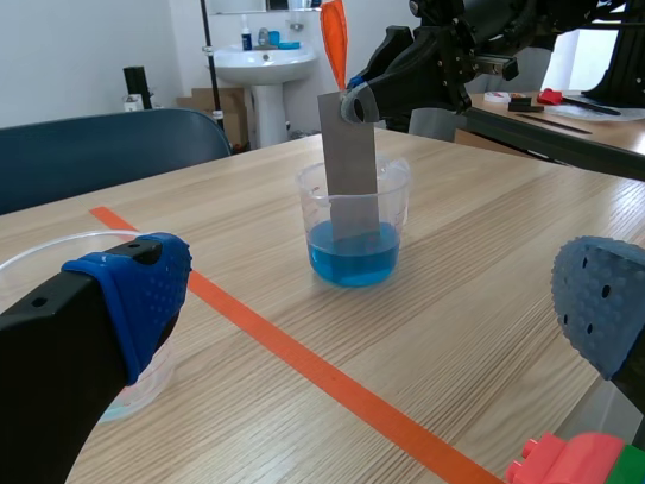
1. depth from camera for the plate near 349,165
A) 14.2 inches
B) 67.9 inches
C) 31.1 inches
A
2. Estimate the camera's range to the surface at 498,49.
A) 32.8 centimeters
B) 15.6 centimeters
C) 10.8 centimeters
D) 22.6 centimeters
A
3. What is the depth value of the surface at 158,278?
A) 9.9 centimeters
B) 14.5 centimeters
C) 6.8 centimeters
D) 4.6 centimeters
A
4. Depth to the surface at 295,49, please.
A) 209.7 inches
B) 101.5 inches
B
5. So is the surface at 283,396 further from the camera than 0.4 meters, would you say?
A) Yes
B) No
B
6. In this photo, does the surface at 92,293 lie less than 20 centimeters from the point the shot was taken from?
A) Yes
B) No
A
